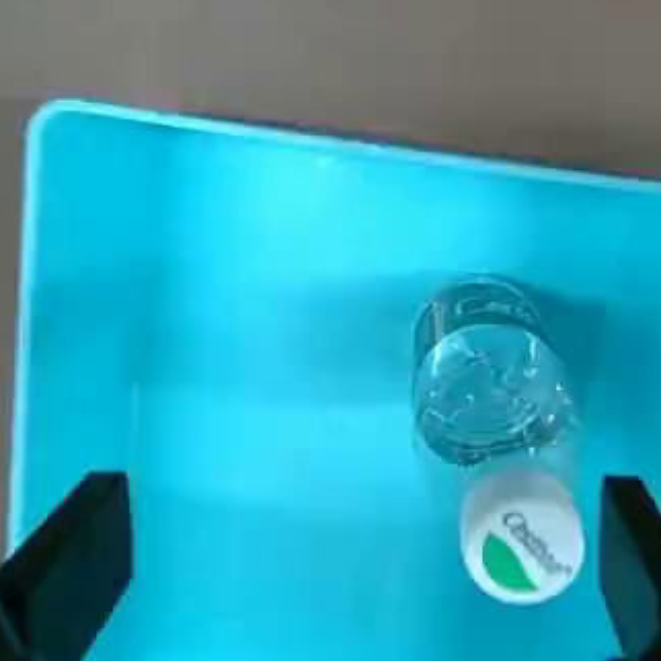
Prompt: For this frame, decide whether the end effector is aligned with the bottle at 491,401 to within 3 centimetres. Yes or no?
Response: No.

